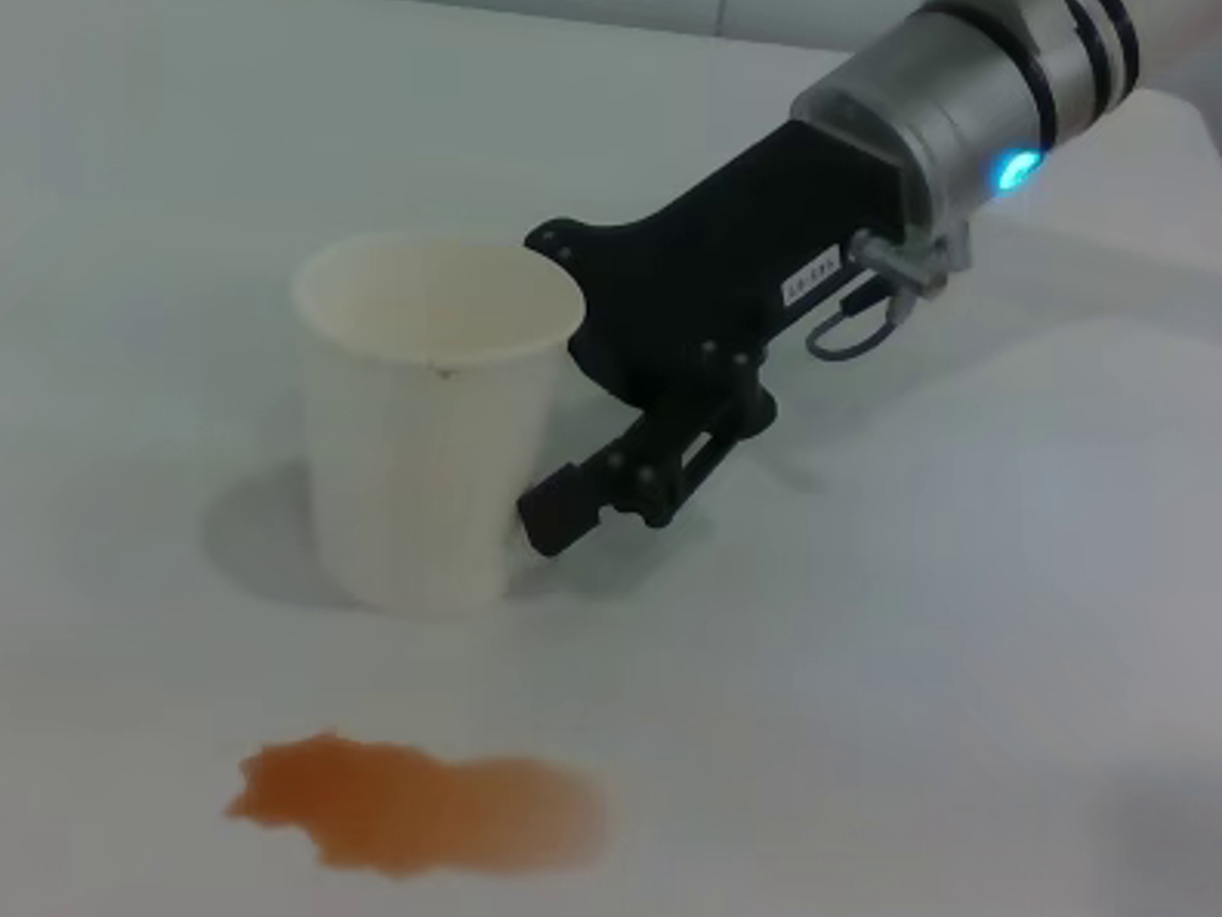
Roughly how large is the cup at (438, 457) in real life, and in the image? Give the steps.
Actual span ~ 9.8 cm
Opposite edges: (438, 239), (438, 615)
Span in pixels = 615 - 239 = 376 px
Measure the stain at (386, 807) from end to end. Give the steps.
Actual span ~ 7.9 cm
Opposite edges: (244, 789), (602, 835)
Span in pixels = sqrt((602 - 244)**2 + (835 - 789)**2) = 361 px
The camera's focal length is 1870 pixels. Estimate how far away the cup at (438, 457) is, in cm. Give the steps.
Distance = focal length * actual span / span in pixels = 1870 * 9.8 / 376 = 48.7 cm
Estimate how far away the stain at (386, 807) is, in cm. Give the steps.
Distance = focal length * actual span / span in pixels = 1870 * 7.9 / 361 = 40.9 cm
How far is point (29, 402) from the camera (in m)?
0.562
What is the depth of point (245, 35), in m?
0.876
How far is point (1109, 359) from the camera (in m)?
0.637
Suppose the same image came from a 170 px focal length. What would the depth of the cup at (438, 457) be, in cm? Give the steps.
Distance = focal length * actual span / span in pixels = 170 * 9.8 / 376 = 4.4 cm
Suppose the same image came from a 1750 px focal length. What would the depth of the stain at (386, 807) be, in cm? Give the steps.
Distance = focal length * actual span / span in pixels = 1750 * 7.9 / 361 = 38.3 cm
